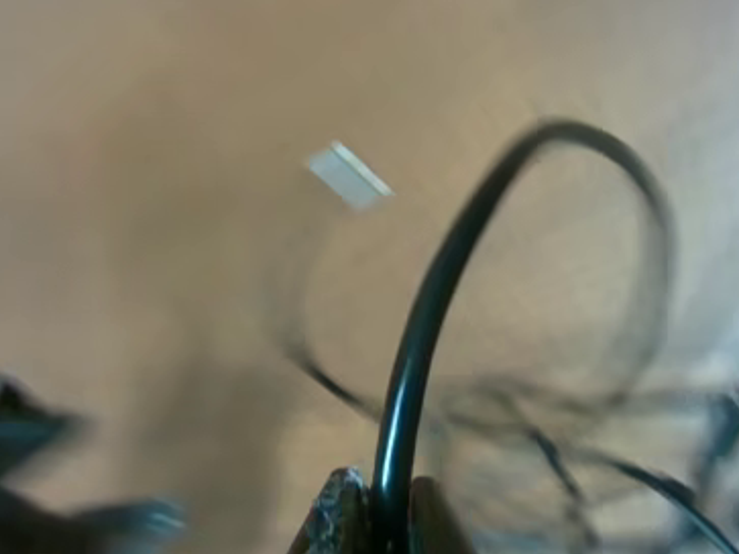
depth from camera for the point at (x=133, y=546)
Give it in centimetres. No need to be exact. 38 cm or so.
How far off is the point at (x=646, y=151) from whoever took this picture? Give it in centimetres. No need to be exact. 30 cm.
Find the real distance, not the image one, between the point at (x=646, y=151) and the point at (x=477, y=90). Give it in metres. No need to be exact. Around 0.11 m, point to point.
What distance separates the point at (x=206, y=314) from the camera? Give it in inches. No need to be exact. Around 21 in.
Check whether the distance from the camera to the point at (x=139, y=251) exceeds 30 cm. yes
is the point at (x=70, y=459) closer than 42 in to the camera yes
